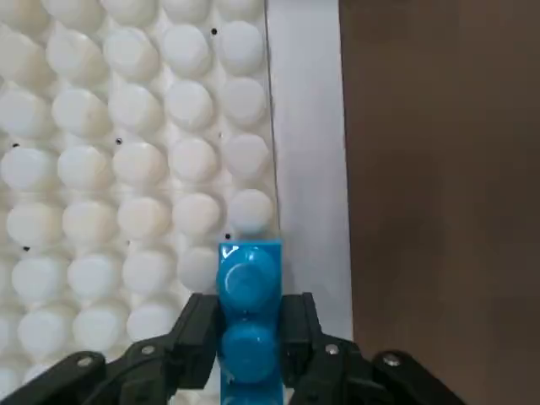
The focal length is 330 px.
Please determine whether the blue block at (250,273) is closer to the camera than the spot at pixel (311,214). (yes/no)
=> Yes.
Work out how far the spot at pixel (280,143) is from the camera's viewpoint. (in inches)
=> ~8.1 in.
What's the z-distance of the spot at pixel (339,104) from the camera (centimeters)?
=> ~20.7 cm.
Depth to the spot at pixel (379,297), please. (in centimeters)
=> ~22.5 cm.
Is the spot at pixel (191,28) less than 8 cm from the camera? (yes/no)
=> No.
